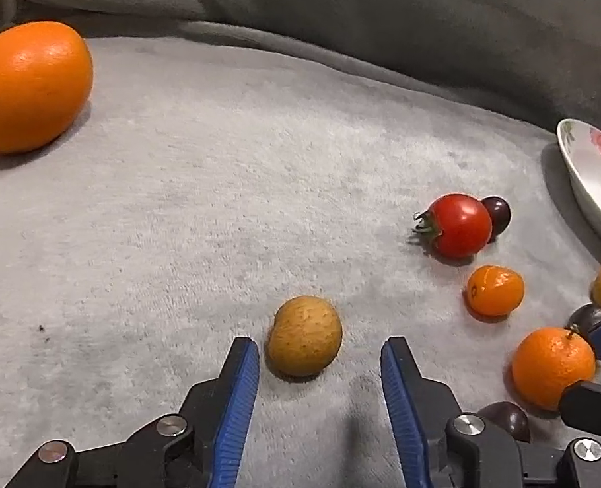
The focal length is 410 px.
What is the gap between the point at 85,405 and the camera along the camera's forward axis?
0.351ft

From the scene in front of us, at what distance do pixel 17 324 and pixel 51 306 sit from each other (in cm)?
1.5

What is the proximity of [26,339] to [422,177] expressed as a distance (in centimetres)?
21.0

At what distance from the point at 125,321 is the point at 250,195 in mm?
81

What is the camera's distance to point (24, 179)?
0.508 ft

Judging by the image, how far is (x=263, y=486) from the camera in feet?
0.35

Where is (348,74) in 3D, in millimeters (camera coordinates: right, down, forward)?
(35, -126, 283)

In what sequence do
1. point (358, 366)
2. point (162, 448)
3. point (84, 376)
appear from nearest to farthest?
point (162, 448), point (84, 376), point (358, 366)

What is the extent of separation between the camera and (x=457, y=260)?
189mm

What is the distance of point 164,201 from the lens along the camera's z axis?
168 mm

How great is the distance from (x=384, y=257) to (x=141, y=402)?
117 mm

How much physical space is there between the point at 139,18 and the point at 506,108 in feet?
1.06

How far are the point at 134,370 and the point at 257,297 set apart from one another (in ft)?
0.17

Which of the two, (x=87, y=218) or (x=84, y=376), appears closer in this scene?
(x=84, y=376)

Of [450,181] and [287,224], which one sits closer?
[287,224]

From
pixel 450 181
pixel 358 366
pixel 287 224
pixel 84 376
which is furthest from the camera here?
pixel 450 181

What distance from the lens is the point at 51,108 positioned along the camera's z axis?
156 millimetres

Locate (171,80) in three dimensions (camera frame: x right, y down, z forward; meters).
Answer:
(-0.080, -0.100, 0.226)

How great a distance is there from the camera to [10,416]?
0.10m

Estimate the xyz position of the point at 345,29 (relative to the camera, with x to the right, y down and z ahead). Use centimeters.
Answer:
(3.2, -16.1, 27.3)

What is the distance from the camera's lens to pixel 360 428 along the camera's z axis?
0.412 ft

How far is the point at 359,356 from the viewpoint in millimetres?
144

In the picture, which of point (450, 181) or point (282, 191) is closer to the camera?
point (282, 191)
